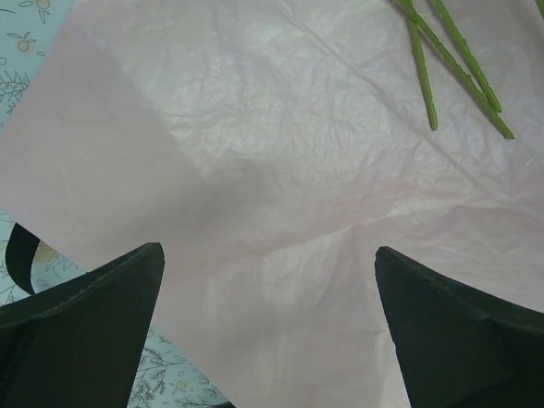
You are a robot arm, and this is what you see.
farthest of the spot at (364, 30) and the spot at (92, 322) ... The spot at (364, 30)
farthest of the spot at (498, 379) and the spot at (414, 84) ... The spot at (414, 84)
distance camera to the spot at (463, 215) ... 30.6cm
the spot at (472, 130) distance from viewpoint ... 28.9cm
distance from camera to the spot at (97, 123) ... 29.7cm
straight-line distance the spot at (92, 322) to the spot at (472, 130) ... 29.9cm
